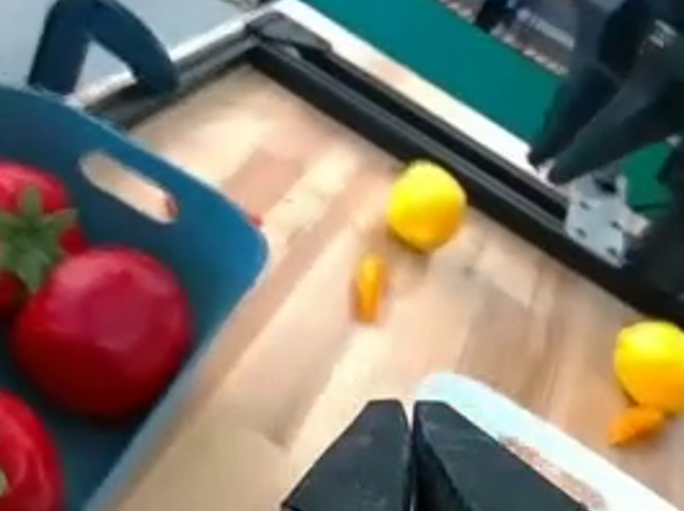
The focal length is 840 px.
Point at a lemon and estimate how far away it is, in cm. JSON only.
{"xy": [427, 192], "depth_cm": 55.1}
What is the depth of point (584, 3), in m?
0.381
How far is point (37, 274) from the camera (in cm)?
32.9
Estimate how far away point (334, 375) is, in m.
0.439
